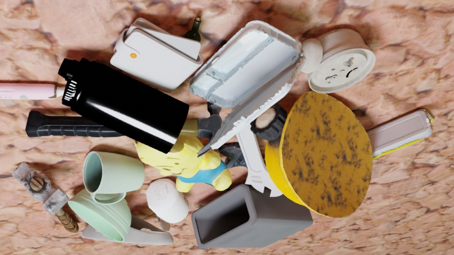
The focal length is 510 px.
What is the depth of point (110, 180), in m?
0.973
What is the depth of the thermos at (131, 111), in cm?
77.9
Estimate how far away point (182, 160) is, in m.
0.930
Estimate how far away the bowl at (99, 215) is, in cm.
112.0
